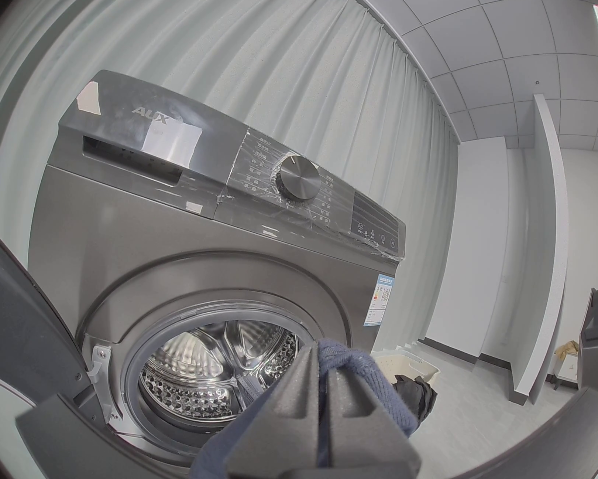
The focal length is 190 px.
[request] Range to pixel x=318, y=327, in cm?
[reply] 30.5
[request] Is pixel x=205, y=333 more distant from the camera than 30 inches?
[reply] No
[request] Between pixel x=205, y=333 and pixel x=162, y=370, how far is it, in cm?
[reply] 16.3
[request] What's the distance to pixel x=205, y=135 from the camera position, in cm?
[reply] 18.6
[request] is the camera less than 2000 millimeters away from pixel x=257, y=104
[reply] Yes
